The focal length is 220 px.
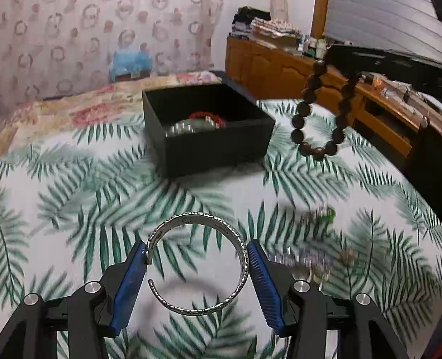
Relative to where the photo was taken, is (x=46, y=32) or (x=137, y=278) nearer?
(x=137, y=278)

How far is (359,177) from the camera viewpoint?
28.4 cm

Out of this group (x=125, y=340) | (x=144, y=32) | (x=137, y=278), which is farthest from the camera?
(x=144, y=32)

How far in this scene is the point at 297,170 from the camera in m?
0.274

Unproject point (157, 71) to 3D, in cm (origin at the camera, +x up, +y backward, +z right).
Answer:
(103.7, -187.1, -57.8)

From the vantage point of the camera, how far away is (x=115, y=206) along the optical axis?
0.646 ft

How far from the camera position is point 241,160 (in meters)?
0.261

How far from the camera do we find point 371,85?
1186 millimetres

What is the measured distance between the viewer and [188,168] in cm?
23.2

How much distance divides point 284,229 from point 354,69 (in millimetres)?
153

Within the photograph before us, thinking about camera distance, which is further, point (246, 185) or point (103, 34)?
point (103, 34)

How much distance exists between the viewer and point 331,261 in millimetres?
181

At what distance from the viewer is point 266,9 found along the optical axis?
5.594 feet

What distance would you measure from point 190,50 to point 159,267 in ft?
7.105

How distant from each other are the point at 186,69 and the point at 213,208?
2.103 m

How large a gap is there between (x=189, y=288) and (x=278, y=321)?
10.4 cm

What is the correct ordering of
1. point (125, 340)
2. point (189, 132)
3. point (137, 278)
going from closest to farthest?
point (137, 278) → point (125, 340) → point (189, 132)

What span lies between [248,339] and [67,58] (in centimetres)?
214.4

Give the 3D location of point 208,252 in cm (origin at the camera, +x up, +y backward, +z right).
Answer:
(-6.1, -17.7, -1.0)

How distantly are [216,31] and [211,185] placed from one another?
2.226 meters

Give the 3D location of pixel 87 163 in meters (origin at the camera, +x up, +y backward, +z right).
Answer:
(0.022, -0.237, -0.164)

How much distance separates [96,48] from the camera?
1.448 meters
